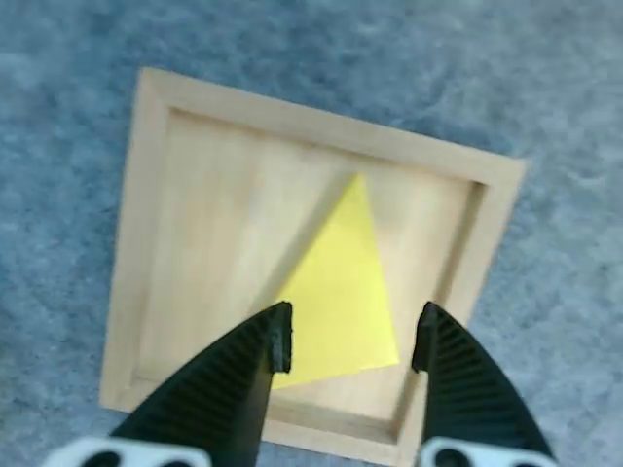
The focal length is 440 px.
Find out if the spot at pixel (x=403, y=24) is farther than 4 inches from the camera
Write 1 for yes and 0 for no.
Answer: 1
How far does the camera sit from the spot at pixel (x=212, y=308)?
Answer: Approximately 6.3 inches.
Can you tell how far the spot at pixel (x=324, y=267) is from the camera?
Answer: Around 6.0 inches.
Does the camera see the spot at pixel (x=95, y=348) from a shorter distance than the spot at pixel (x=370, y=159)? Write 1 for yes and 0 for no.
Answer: 0
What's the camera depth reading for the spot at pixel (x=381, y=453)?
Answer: The depth is 6.5 inches.
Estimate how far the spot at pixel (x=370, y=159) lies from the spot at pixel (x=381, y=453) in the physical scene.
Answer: Roughly 4.3 inches in a straight line.
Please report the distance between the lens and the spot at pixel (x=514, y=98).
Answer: It's 5.6 inches away.
